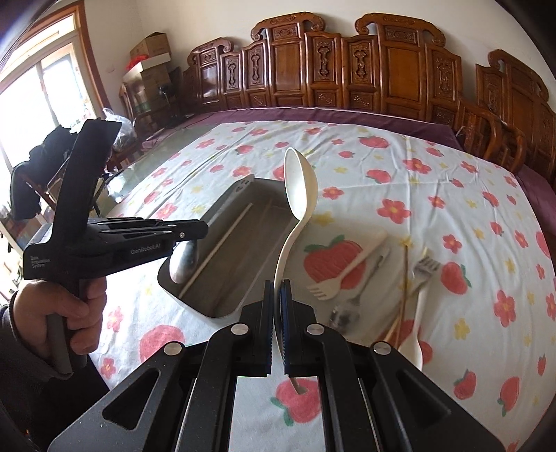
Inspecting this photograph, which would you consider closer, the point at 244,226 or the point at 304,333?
the point at 304,333

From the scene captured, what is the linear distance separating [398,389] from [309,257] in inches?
9.02

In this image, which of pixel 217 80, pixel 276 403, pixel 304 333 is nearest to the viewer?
pixel 304 333

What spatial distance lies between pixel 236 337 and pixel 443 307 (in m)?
0.246

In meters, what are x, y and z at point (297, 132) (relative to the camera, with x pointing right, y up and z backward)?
(0.059, 0.290, -0.559)

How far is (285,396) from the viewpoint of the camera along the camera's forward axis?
16.4 cm

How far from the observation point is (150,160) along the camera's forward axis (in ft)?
2.214

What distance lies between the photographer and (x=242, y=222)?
0.338 m

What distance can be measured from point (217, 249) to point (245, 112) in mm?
1251

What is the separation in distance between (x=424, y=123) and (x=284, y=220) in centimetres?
104.9

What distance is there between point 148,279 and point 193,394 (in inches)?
11.94

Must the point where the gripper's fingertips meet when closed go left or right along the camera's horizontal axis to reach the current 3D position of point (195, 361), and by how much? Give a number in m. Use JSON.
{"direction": "left", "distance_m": 0.032}

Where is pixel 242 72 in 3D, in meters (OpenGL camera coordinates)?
(-0.245, 1.163, -1.196)

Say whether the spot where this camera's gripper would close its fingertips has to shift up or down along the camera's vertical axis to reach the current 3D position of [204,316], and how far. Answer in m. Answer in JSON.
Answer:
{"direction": "down", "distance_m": 0.041}

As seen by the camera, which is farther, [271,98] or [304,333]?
[271,98]

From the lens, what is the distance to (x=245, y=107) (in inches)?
53.26

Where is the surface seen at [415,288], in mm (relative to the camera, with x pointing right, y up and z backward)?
(166, -65, -213)

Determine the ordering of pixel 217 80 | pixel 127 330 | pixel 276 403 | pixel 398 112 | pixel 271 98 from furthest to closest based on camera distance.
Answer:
pixel 217 80 > pixel 271 98 > pixel 398 112 > pixel 127 330 > pixel 276 403

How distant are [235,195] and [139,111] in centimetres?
188.6

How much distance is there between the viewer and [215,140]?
633 mm

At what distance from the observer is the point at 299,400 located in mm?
160

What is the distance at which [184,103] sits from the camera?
1.574 meters

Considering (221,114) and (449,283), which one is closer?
(449,283)

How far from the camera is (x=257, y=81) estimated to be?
1195 millimetres

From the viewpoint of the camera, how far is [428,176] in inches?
13.69

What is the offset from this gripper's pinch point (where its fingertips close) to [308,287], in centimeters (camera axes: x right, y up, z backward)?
(3.5, -2.5, -11.6)

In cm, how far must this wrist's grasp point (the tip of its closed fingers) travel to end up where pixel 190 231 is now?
11.6
